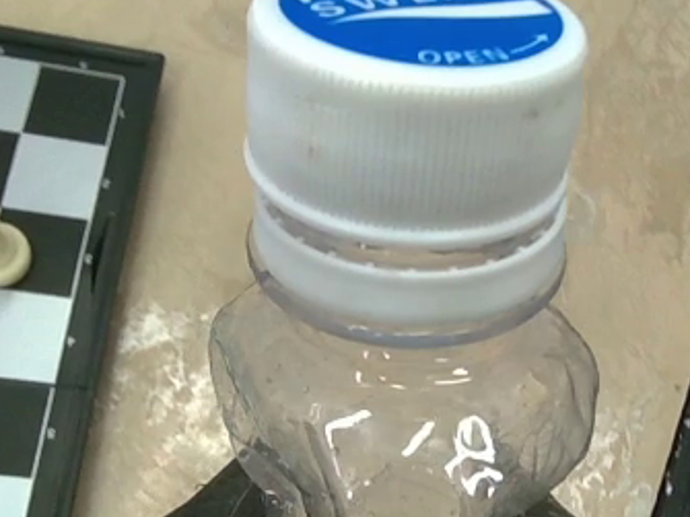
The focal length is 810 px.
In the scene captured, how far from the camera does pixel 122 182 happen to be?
36.0 centimetres

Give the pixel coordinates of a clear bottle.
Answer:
[375, 497]

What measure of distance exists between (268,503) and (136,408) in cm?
24.9

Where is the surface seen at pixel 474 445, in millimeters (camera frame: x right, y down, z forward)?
(13, 19, 82)

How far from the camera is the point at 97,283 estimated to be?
13.46 inches

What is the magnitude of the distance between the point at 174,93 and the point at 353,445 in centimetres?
34.3

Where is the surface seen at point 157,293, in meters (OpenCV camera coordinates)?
(-0.081, 0.016, 0.363)

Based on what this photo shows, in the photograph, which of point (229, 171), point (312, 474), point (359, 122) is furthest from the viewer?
point (229, 171)

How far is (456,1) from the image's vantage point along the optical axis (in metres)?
0.071

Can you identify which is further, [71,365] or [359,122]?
[71,365]

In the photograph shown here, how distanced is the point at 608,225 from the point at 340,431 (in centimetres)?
34.8

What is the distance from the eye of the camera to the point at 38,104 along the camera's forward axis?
0.368m

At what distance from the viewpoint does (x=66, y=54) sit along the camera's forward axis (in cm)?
38.0

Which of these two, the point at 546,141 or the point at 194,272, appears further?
the point at 194,272

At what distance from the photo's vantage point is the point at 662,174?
41.8 centimetres

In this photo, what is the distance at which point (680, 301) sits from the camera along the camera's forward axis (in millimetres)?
390

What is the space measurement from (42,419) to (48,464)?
18 millimetres

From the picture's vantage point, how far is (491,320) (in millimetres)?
76
